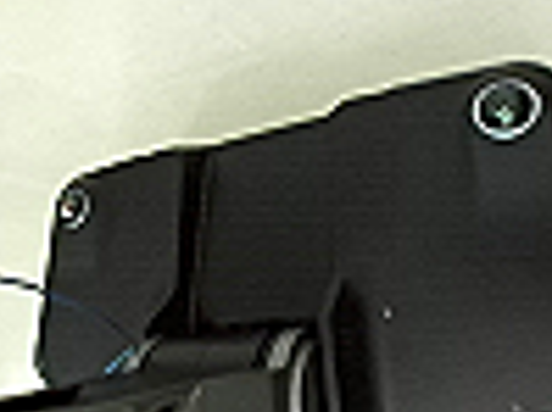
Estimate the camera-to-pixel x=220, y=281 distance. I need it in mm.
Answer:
589 mm
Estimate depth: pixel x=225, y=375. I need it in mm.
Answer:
393 mm
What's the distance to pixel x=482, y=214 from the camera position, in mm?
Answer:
441 mm
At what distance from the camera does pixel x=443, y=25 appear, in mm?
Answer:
781 mm
